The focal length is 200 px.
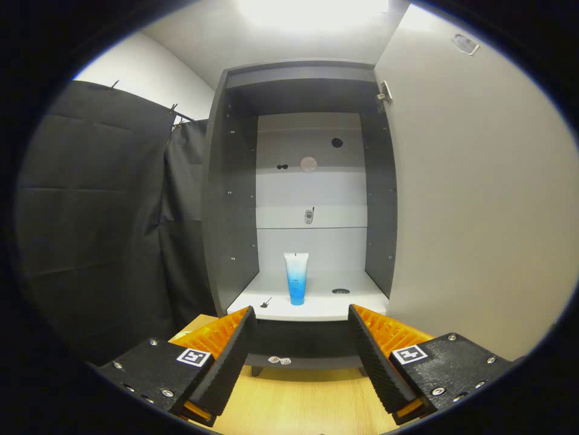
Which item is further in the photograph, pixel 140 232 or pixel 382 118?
pixel 140 232

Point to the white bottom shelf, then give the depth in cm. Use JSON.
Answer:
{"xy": [324, 306], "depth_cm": 37.0}

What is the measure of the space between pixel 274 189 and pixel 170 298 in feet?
3.03

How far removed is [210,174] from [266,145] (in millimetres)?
341

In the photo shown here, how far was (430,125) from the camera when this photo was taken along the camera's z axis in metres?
0.19

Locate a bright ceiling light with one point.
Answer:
[312, 12]

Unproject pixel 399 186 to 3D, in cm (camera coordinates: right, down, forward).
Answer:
(19.3, -6.4, 30.7)

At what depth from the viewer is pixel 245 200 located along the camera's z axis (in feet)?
1.73

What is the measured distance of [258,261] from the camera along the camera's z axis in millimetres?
608

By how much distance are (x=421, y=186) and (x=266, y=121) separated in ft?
1.88

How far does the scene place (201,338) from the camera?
0.09 m

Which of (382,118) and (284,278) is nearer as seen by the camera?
(382,118)

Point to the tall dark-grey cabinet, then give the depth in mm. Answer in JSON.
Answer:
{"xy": [230, 199], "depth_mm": 427}

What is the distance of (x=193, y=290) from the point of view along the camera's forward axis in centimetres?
89.0

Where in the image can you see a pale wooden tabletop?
(300, 405)

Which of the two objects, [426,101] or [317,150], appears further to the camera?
[317,150]

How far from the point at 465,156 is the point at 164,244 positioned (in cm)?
116.4

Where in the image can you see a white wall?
(149, 75)

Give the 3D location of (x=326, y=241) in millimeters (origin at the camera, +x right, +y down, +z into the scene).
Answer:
(112, 85, 589)

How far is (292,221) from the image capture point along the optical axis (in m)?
0.60

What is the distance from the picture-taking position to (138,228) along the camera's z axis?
2.590ft

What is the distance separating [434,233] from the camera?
20.7cm

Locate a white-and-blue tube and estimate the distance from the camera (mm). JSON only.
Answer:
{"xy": [296, 278], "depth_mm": 384}
